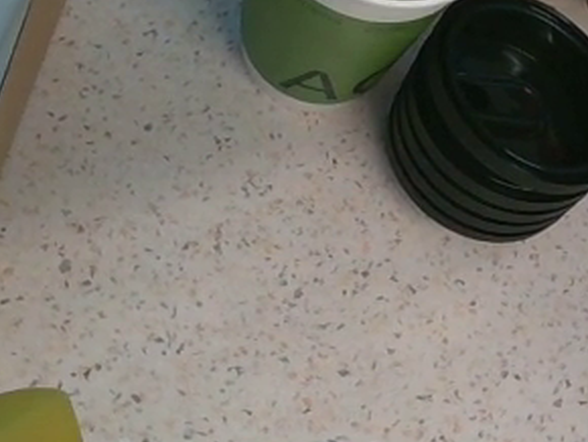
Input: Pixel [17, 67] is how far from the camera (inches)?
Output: About 11.1 inches.
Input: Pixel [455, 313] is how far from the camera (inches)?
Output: About 13.0 inches.
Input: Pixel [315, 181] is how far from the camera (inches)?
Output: About 13.3 inches.
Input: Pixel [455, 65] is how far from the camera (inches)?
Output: About 11.9 inches.
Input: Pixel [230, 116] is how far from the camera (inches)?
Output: About 13.3 inches.
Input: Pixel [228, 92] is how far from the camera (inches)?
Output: About 13.5 inches.
